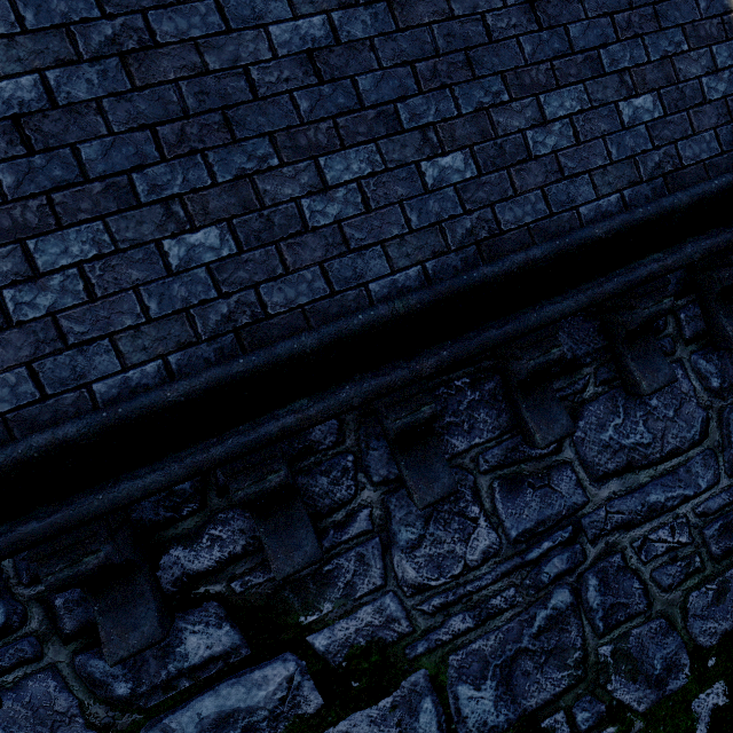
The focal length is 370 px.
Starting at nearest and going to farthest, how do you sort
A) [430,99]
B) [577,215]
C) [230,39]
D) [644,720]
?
[230,39]
[430,99]
[577,215]
[644,720]

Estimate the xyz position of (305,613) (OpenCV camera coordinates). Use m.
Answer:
(-0.42, 1.68, 2.49)

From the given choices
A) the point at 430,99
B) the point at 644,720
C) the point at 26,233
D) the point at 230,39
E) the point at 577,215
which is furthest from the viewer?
the point at 644,720

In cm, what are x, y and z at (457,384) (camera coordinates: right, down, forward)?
(68, 13, 273)

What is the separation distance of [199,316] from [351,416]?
3.86 ft

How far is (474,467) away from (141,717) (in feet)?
8.79

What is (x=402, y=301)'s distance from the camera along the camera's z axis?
6.82ft

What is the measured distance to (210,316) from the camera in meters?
1.93

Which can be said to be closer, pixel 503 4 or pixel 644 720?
pixel 503 4

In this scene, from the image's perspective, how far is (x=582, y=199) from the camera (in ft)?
7.83

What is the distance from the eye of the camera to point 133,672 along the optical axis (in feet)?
7.48

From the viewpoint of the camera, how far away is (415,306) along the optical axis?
82.3 inches

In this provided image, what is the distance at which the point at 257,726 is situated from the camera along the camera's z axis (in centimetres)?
242

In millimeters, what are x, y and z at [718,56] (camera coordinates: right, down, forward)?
(2526, -2222, 2629)

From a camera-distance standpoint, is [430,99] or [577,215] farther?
[577,215]

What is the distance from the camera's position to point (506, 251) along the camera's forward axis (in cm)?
228

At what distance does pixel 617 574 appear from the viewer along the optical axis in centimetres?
299

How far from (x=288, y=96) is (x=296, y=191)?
0.53m

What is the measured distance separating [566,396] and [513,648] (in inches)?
77.7

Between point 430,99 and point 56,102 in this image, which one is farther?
point 430,99

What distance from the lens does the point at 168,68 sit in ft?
6.24

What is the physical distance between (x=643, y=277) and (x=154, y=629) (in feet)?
12.6

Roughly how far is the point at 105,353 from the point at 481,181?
2310mm
